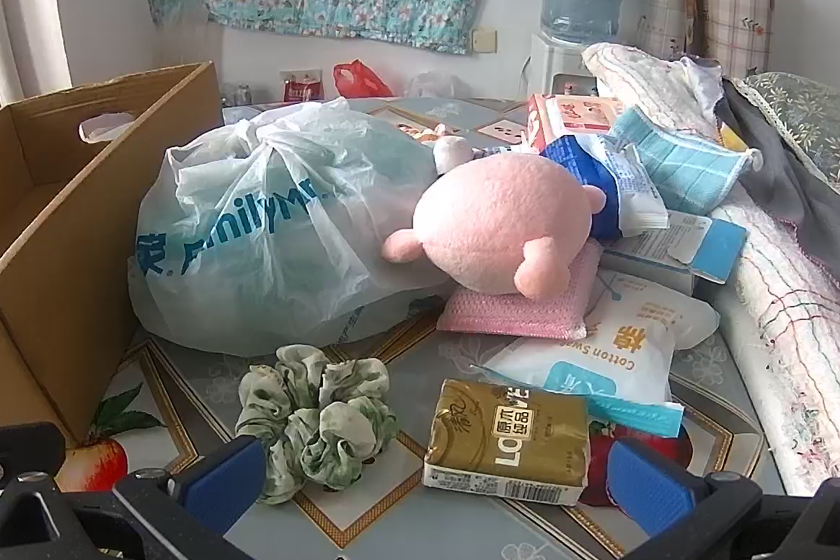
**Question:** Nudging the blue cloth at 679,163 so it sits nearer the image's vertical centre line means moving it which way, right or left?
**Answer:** left

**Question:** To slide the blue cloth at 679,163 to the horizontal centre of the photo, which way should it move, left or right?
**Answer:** left

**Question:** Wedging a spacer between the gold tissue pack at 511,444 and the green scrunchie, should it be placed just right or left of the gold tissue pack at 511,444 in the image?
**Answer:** left

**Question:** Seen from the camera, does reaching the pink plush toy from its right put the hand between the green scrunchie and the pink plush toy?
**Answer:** no

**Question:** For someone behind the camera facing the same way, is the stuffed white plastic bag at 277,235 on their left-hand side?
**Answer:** yes

